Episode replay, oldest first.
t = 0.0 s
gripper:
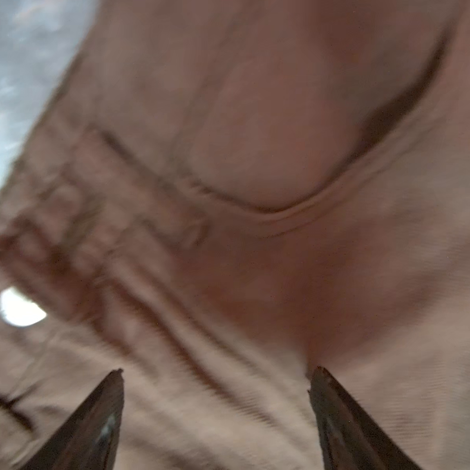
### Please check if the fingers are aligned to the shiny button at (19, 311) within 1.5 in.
Nope.

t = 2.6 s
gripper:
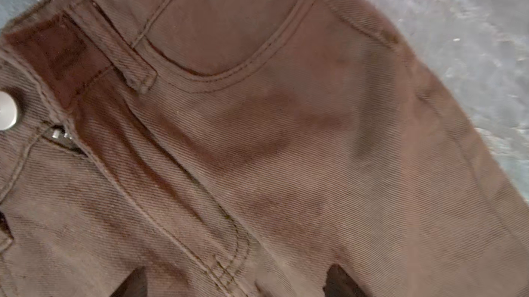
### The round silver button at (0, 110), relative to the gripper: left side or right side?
Left.

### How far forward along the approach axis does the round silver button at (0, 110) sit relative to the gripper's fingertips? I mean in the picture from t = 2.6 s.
1.9 in.

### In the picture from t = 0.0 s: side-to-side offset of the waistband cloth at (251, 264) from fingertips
Right by 0.6 in.

